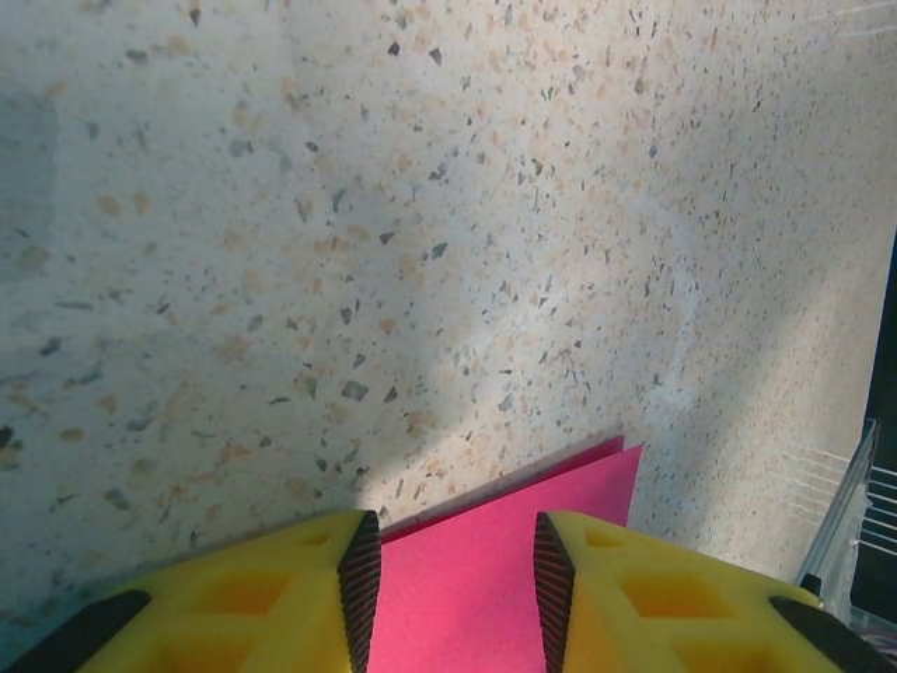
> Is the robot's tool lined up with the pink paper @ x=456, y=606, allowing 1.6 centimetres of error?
No.
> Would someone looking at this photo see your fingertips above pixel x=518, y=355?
No.
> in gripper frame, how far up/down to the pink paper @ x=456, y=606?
Down 35 millimetres.
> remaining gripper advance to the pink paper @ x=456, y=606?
12 millimetres.
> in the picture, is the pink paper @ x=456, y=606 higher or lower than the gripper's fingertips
Lower.
